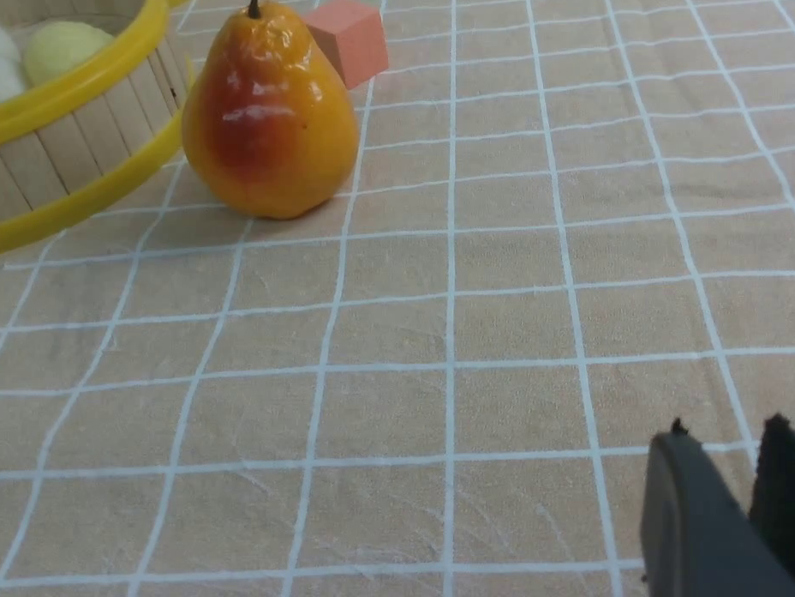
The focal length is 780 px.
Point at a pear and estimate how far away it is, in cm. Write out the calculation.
Location: (270, 130)
Endpoints: (209, 50), (333, 195)
Apparent size = sqrt((333 - 209)^2 + (195 - 50)^2) = 191 px
Real size ≈ 8.0 cm
Depth = focal length * real size / apparent size = 780 * 8.0 / 191 = 32.7 cm
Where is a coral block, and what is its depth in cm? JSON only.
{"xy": [346, 21], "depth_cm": 42.9}
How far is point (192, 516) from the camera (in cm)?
25.3
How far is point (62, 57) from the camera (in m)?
0.38
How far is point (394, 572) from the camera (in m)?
0.23
